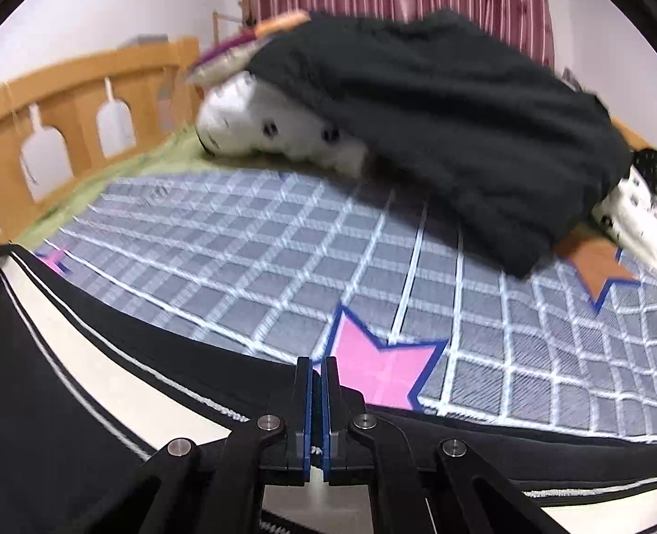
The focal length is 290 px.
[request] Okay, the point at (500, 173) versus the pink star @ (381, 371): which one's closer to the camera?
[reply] the pink star @ (381, 371)
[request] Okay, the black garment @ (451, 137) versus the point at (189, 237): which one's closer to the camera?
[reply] the black garment @ (451, 137)
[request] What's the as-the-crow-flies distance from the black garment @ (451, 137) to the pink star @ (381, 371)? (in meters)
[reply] 0.225 meters
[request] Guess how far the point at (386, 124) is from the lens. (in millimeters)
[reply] 269 millimeters
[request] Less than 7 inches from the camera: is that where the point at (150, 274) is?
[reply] no
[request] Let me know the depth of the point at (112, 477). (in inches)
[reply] 3.4 inches
